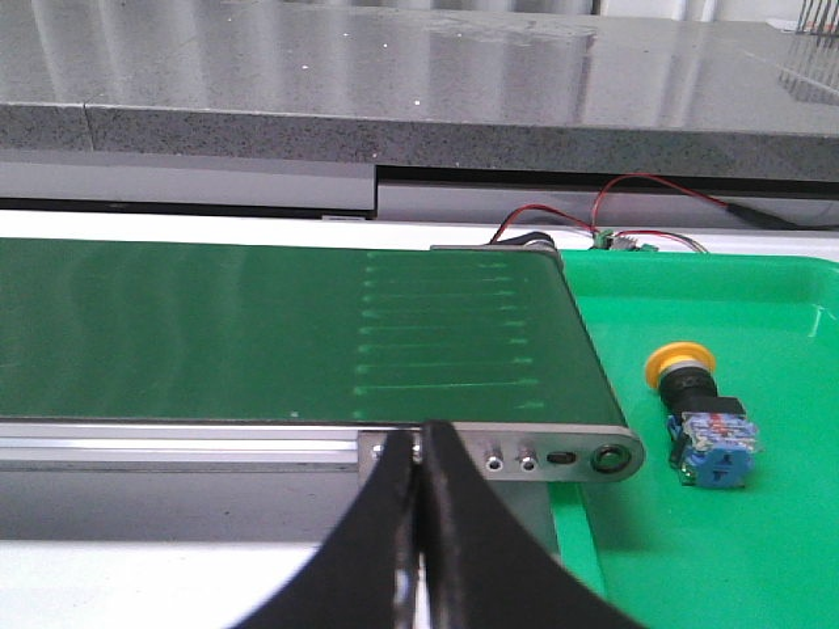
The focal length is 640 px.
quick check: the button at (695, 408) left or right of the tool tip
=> Looks like right.
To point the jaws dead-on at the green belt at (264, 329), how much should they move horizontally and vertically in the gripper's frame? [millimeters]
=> You'd move 77 millimeters to the left and 52 millimeters down.
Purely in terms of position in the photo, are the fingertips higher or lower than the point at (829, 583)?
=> The fingertips are higher in the photo.
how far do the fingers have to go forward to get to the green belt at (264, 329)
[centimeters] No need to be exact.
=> Approximately 19 centimeters.
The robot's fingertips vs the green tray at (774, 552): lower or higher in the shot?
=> The robot's fingertips are higher in the shot.
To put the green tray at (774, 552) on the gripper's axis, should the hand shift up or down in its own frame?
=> It's down.
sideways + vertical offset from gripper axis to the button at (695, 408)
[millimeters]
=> Aligning the claw with the button at (695, 408) in the tool frame takes 139 millimeters to the right and 98 millimeters down.
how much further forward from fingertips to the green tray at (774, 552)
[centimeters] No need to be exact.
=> Around 14 centimeters to go.
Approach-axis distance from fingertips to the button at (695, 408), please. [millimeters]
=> The button at (695, 408) is 195 millimeters ahead.
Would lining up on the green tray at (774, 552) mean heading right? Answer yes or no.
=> Yes.
